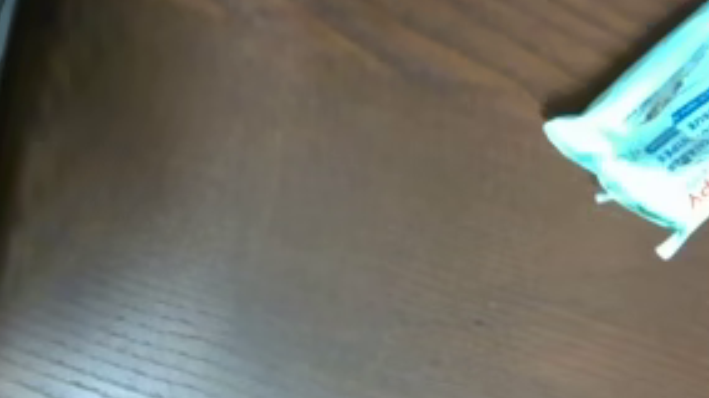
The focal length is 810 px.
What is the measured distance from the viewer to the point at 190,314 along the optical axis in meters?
0.343

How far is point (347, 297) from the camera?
0.352 meters

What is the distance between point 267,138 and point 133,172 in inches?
2.24

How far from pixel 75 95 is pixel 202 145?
0.053 m

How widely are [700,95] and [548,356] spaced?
0.132 m

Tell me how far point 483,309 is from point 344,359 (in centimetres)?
6.7

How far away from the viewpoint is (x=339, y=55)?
349 millimetres

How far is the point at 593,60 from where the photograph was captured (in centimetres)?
36.4

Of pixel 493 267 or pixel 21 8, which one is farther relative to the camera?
pixel 493 267

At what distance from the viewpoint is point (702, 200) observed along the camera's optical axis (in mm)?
341

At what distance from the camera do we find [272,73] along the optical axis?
0.346m

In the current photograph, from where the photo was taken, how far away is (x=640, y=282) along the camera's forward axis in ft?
1.213

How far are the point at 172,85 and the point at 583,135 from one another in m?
0.173

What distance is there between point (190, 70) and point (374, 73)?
0.076 meters

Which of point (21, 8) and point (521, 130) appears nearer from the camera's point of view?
point (21, 8)

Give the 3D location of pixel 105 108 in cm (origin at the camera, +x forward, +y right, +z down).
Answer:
(33.7, -10.0, -3.6)

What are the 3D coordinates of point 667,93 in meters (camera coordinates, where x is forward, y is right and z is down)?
(0.341, 0.133, -0.044)

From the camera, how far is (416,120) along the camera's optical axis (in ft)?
1.162

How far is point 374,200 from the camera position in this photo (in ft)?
1.156

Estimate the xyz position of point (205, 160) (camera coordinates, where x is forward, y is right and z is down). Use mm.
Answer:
(343, -62, -15)
